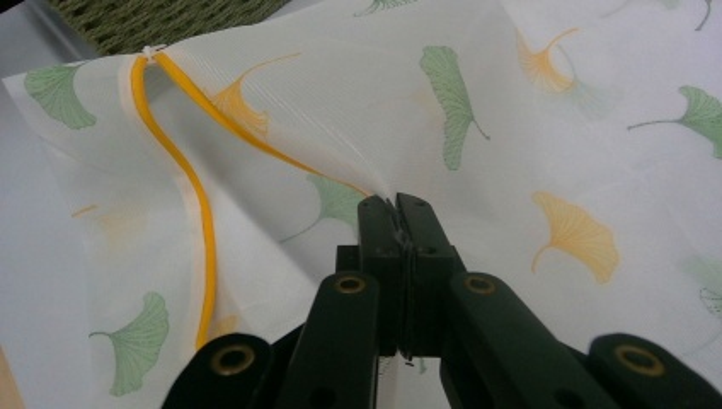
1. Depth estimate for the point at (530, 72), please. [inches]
Close to 10.0 inches.
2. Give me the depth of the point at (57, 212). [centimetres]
25.2 centimetres or so.
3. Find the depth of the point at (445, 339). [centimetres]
Its depth is about 7.8 centimetres.
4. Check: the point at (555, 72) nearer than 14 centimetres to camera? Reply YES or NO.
NO.
